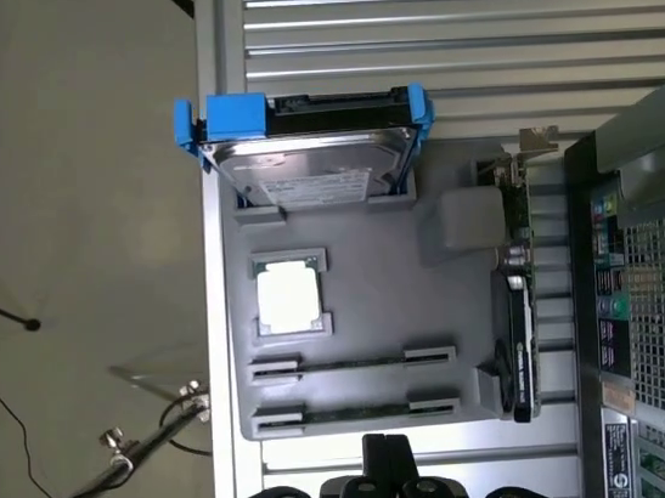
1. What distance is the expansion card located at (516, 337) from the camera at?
Roughly 27.6 centimeters.
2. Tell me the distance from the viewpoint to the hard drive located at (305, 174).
Roughly 25.8 centimeters.
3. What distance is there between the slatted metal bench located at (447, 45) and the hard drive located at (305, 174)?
Roughly 20.2 centimeters.
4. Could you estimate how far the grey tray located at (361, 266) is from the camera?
Roughly 35.5 centimeters.
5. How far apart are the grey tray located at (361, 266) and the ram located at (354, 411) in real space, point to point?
Roughly 10.6 centimeters.
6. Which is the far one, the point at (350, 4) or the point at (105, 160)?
The point at (105, 160).
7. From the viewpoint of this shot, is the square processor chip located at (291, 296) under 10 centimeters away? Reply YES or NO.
NO.
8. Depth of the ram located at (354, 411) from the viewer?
Roughly 34.3 centimeters.
